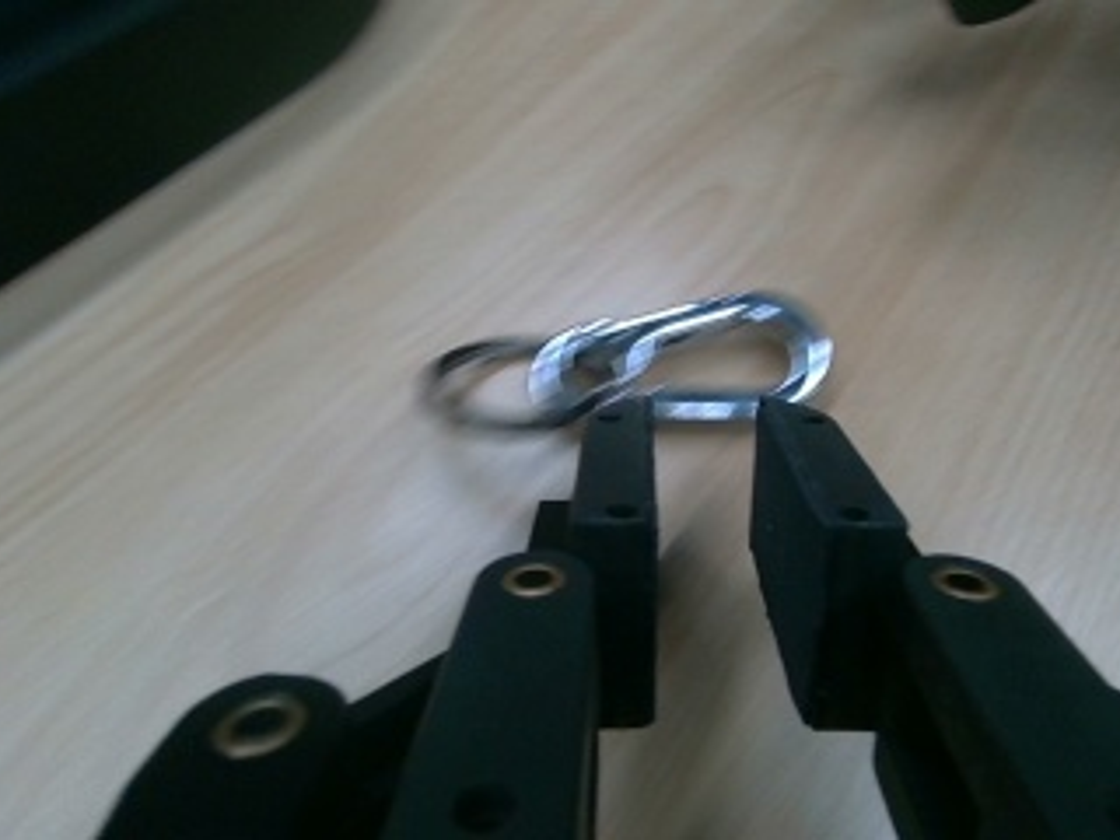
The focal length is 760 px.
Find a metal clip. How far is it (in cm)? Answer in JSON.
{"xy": [600, 351], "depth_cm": 13.5}
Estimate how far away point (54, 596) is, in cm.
11.2
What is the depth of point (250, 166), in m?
0.160
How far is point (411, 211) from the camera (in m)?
0.154
